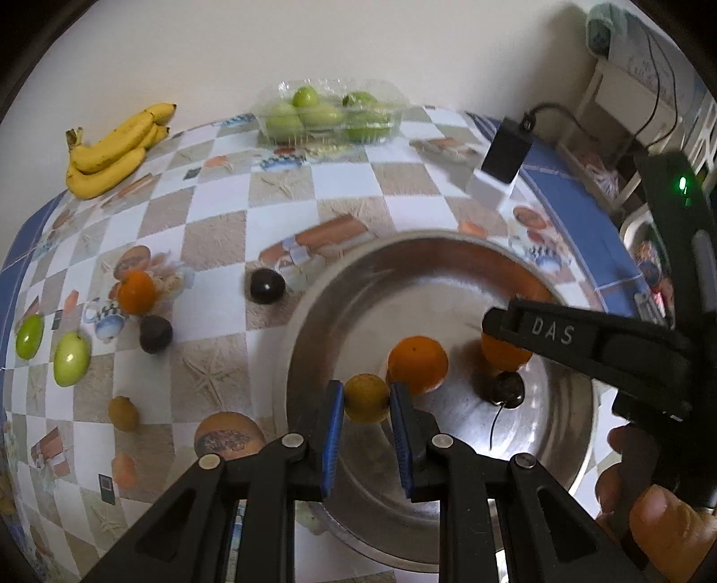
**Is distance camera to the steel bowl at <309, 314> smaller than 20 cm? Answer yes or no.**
yes

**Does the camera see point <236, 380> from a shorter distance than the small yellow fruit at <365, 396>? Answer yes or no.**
no

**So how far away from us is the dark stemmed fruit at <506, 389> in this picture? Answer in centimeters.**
Roughly 16.4 cm.

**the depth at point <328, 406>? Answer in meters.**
Point <328, 406> sits about 0.099 m away.

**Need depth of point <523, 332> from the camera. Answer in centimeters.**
About 8.9 cm.

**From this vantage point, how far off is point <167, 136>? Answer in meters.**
Estimated at 0.304 m.

